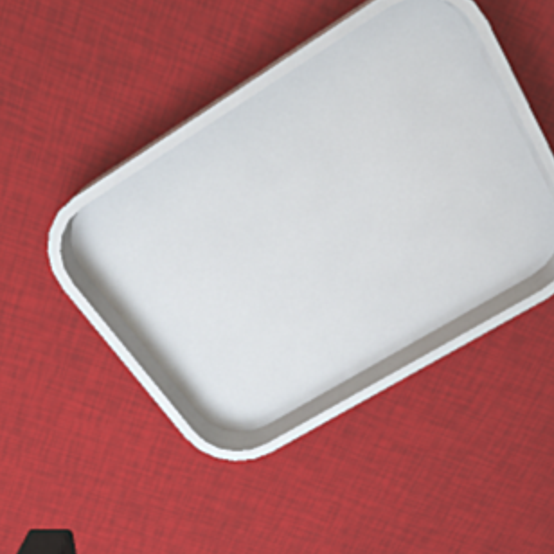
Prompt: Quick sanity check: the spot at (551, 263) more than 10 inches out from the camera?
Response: yes

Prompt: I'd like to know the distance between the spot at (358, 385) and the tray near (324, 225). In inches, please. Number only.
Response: 2.9

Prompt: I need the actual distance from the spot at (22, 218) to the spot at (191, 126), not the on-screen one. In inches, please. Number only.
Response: 3.5

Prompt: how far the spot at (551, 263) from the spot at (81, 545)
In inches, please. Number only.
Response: 10.7

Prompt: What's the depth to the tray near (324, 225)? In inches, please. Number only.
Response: 13.4

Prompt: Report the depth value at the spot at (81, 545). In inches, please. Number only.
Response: 15.9

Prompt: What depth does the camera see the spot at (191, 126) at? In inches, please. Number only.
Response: 12.2

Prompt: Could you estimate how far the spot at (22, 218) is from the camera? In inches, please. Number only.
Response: 13.6

